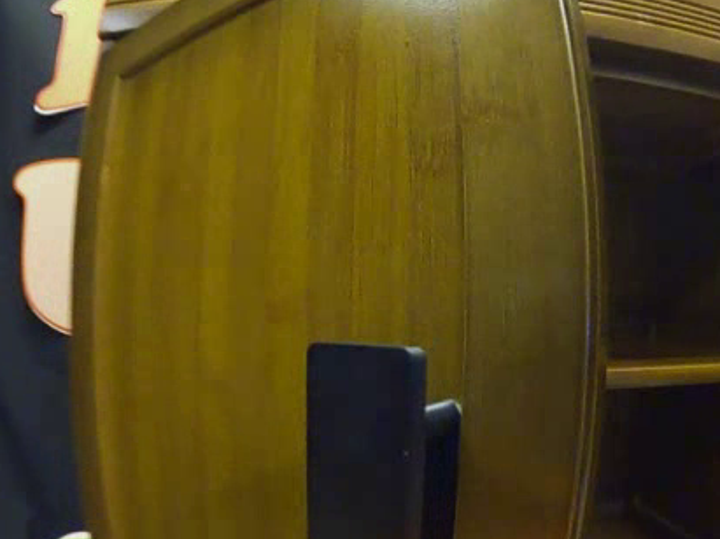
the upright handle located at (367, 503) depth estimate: 10.8cm
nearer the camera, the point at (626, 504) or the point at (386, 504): The point at (386, 504)
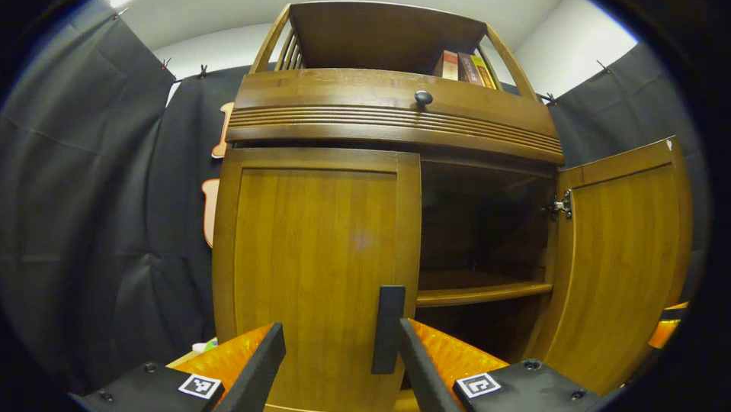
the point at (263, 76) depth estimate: 33.7cm
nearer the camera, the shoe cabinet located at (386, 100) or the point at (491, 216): The shoe cabinet located at (386, 100)
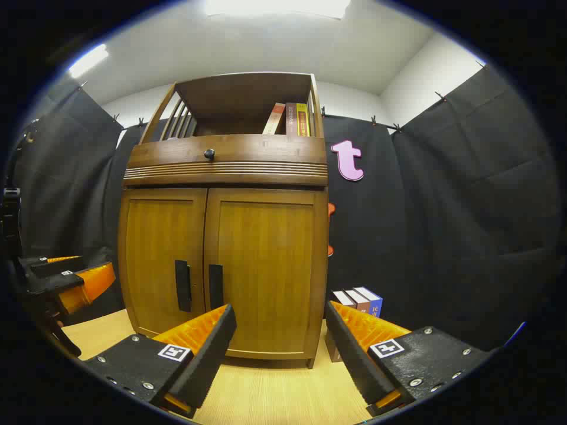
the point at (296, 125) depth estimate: 54.9cm
